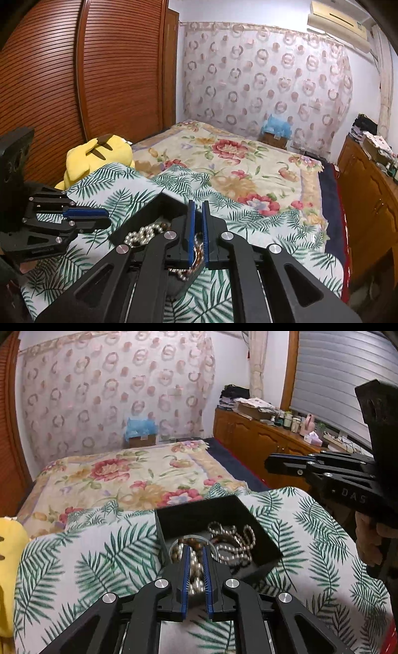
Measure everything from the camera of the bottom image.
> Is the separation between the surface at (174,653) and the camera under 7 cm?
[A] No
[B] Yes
[A] No
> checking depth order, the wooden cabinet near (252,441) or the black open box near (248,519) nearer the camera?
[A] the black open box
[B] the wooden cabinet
[A] the black open box
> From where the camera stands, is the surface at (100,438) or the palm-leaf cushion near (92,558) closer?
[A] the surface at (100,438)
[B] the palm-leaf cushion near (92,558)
[B] the palm-leaf cushion near (92,558)
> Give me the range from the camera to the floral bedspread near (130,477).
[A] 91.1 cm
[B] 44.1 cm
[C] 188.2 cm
[A] 91.1 cm
